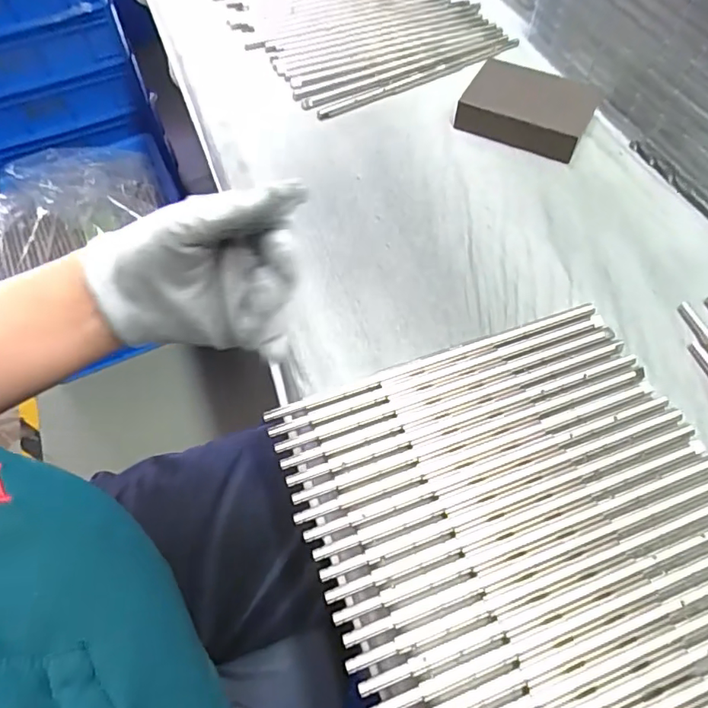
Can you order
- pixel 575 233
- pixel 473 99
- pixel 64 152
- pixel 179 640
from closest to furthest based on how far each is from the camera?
pixel 179 640 < pixel 575 233 < pixel 473 99 < pixel 64 152

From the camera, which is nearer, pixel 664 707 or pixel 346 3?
pixel 664 707

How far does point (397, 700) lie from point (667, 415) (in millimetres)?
205

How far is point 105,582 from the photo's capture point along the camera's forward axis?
0.615ft

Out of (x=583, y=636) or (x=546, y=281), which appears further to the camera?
(x=546, y=281)

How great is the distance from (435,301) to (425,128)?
0.175m

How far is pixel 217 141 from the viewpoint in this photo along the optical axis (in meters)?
0.422

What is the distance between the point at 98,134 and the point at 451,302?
109.0 centimetres

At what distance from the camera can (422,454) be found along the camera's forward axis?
0.286 metres

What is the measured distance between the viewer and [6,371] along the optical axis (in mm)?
293

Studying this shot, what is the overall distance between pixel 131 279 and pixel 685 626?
1.014 ft

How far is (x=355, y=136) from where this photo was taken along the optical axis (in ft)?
1.440

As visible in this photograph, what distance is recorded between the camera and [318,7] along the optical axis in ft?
1.707

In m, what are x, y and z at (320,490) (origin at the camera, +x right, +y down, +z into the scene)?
(-0.017, 0.072, 0.279)

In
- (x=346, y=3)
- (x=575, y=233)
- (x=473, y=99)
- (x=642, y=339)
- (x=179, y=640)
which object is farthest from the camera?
(x=346, y=3)

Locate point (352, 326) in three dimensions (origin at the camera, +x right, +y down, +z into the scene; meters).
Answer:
(-0.001, -0.018, 0.337)

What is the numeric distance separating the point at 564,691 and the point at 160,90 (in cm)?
143.6

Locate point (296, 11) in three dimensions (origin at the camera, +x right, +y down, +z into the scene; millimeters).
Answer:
(-55, -328, 510)

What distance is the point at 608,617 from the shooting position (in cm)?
24.4

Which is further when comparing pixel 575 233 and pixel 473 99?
pixel 473 99

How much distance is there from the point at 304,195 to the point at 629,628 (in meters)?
0.245

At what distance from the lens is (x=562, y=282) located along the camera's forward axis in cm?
35.0

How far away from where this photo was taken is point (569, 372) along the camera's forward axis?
0.310 metres
